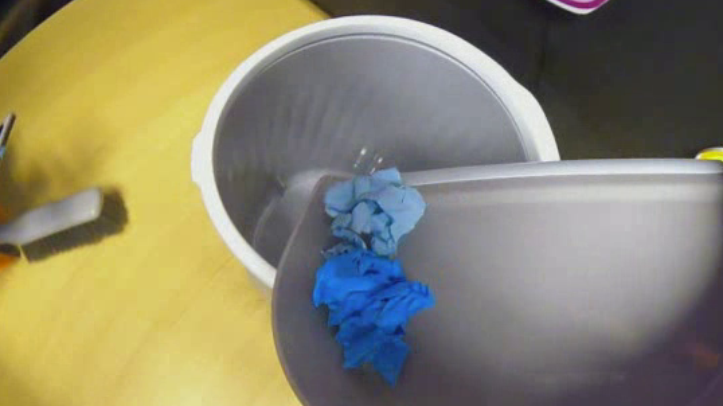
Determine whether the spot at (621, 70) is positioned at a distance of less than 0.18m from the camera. No
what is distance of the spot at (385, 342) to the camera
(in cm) 16.9
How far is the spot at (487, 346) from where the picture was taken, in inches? 6.3
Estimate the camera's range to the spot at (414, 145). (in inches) 16.4
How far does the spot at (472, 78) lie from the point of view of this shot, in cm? 33.2
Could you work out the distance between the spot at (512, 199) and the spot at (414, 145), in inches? 9.4
